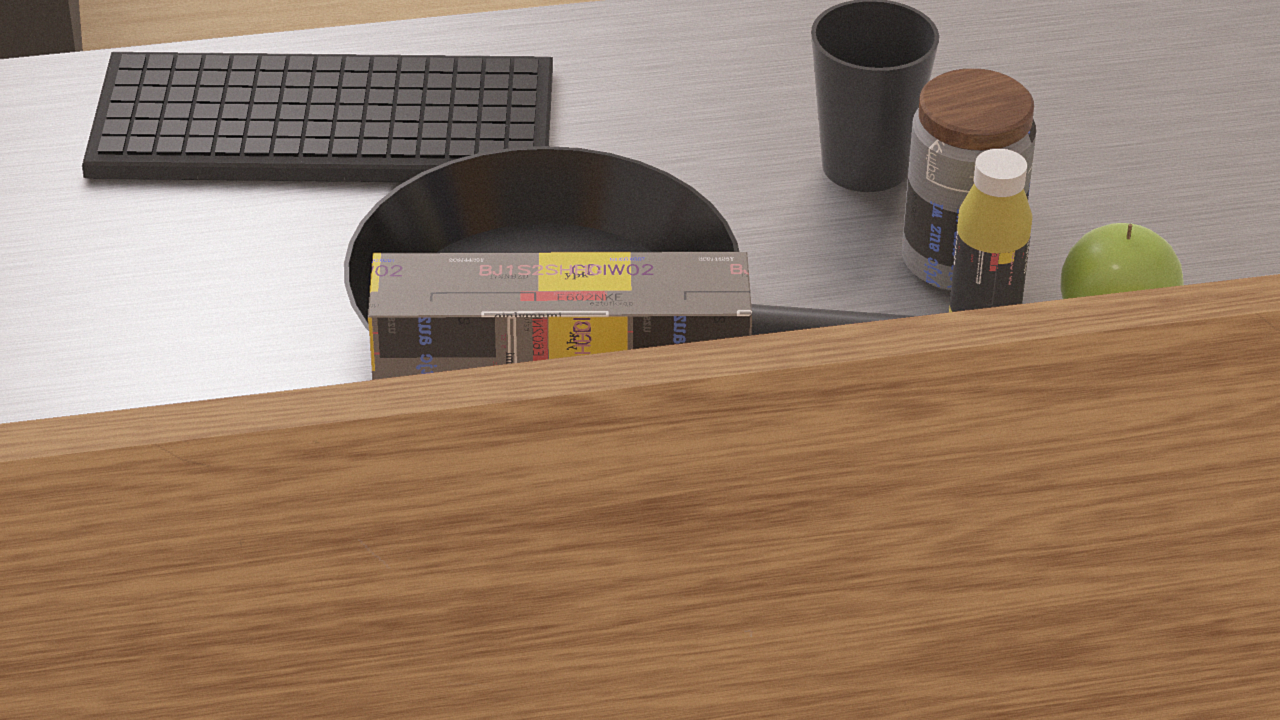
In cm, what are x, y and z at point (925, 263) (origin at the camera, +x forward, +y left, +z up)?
(178.5, -17.7, 6.0)

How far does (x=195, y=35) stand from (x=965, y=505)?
2.74 m

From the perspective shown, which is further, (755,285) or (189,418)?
(755,285)

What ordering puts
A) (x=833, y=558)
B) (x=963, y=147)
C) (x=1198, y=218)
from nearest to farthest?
(x=833, y=558) < (x=963, y=147) < (x=1198, y=218)

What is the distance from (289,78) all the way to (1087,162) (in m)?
0.53

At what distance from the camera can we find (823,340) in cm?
102.8

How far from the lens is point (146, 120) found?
1898 millimetres

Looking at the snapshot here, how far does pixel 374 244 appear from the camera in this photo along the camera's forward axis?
69.82 inches

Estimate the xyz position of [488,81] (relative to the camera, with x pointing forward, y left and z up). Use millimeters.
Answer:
(1936, 102, 187)

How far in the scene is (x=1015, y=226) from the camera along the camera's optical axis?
5.576 feet

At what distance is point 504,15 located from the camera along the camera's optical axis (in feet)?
6.65

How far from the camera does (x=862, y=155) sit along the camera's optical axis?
185.0cm

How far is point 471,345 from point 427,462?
52.3 centimetres

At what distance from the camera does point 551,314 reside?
1.52m

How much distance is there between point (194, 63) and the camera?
6.394 feet

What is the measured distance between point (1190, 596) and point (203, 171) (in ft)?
3.00

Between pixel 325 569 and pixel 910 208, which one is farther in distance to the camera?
pixel 910 208
